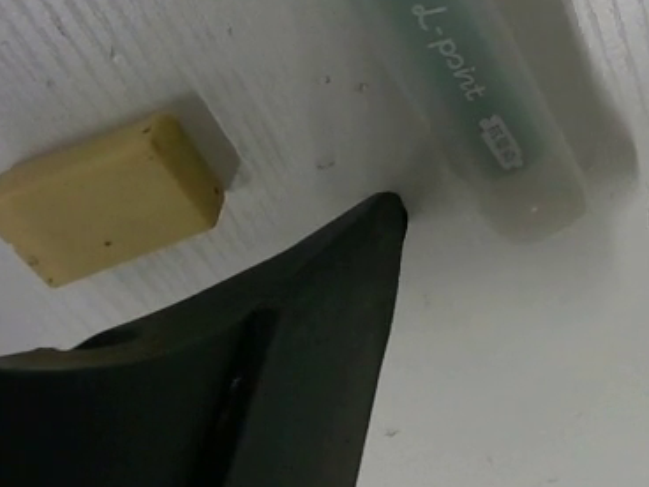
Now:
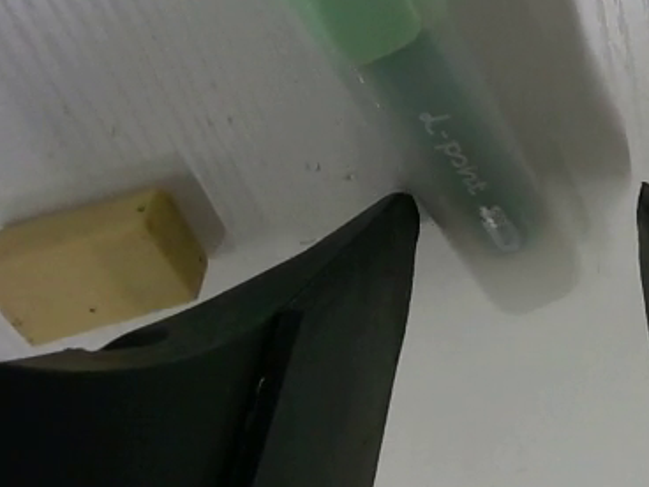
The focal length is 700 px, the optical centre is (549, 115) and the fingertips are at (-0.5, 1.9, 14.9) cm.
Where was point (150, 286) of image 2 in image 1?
[165, 216]
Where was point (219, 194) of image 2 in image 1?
[228, 117]
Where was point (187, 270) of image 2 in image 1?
[203, 201]
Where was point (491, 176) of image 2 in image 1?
[490, 81]
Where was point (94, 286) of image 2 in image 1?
[107, 218]
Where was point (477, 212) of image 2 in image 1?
[476, 124]
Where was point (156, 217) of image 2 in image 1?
[162, 139]
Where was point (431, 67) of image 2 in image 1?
out of view
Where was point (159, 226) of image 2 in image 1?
[167, 148]
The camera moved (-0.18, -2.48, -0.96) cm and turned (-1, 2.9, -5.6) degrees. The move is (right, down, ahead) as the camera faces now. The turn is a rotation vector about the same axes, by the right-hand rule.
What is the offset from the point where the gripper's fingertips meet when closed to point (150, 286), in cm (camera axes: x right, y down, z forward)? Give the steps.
Match in image 1: (165, 216)
Lens distortion: small
With the camera's turn undone = (165, 216) rotated by (1, -2.9, 5.6) degrees = (111, 166)
Shift in y = 166 − 286 = -120 px
Pixels from centre = 166 − 115 = 51 px
Depth = (focal length × move down − pixels from centre × move ahead) ÷ shift = (700 × (-2.48) − 51 × (-0.96)) ÷ (-120) = (-1736 − (-48.96)) ÷ (-120) = -1687.04 ÷ (-120) = 14.1 cm
Right of the camera = (x − centre x) × depth ÷ focal length = (150 − 549) × 14.1 ÷ 700 = -8.0 cm
Down from the camera = (y − centre y) × depth ÷ focal length = (286 − 115) × 14.1 ÷ 700 = 3.4 cm
Offset = (right, down, depth) − fingertips = (-8.0, 3.4, 14.1) − (-0.5, 1.9, 14.9) = (-7.5, 1.5, -0.8) cm
Between the fingers? no
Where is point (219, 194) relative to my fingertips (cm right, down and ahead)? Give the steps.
Match in image 1: (228, 117)
Lens distortion: small
With the camera's turn undone = (228, 117) rotated by (1, -2.9, 5.6) degrees = (186, 71)
Shift in y = 71 − 194 = -123 px
Pixels from centre = 71 − 115 = -44 px
Depth = (focal length × move down − pixels from centre × move ahead) ÷ shift = (700 × (-2.48) − (-44) × (-0.96)) ÷ (-123) = (-1736 − 42.24) ÷ (-123) = -1778.24 ÷ (-123) = 14.5 cm
Right of the camera = (x − centre x) × depth ÷ focal length = (219 − 549) × 14.5 ÷ 700 = -6.8 cm
Down from the camera = (y − centre y) × depth ÷ focal length = (194 − 115) × 14.5 ÷ 700 = 1.6 cm
Offset = (right, down, depth) − fingertips = (-6.8, 1.6, 14.5) − (-0.5, 1.9, 14.9) = (-6.3, -0.3, -0.4) cm
Between the fingers? no
